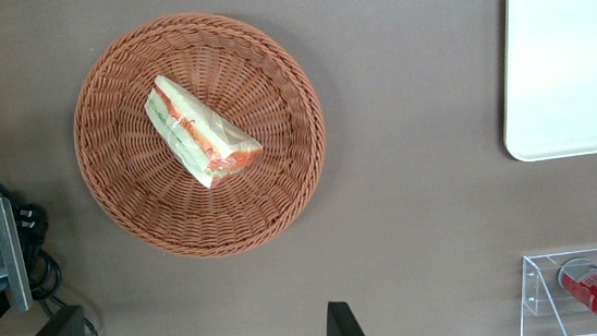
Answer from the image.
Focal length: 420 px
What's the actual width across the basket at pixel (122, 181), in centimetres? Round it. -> 29 cm.
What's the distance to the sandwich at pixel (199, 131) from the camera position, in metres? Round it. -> 0.44 m.
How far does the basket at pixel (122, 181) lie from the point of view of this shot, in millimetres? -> 535 mm.
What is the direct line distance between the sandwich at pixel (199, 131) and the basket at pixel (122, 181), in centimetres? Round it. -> 16 cm.
